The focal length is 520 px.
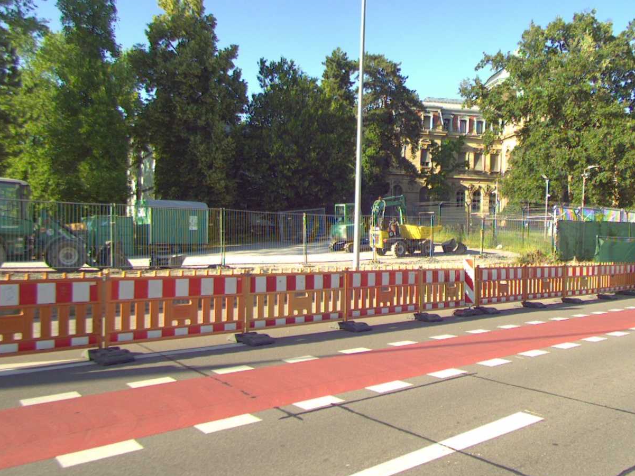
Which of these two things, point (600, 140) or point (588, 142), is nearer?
point (600, 140)

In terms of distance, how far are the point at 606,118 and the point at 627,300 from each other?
36.0 metres

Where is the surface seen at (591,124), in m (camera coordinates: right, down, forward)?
(26.92, -9.92, 45.59)

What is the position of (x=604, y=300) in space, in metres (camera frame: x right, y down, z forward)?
(8.91, 1.75, 14.37)

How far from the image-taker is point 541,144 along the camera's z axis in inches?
1863

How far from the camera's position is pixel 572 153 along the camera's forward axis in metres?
41.8

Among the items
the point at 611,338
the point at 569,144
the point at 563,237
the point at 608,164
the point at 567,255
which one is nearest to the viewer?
the point at 611,338

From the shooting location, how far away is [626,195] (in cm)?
4285

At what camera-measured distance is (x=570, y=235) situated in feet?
81.8

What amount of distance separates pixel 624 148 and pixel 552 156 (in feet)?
19.5

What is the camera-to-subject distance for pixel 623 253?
17.9 meters

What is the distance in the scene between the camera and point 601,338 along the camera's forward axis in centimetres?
821

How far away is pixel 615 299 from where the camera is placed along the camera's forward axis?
14.6m

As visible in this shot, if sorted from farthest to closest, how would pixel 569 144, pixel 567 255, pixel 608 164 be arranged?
pixel 569 144 → pixel 608 164 → pixel 567 255

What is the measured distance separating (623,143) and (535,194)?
1517cm

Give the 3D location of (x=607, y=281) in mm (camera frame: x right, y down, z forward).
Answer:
(10226, 1387, 16335)

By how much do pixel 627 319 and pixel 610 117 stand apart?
1601 inches

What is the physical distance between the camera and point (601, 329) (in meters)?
9.17

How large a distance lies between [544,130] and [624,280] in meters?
33.3

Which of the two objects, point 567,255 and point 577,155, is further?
point 577,155

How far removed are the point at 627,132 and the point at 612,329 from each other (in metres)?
41.7

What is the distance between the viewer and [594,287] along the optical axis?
50.6 feet

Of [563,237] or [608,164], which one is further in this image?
[608,164]
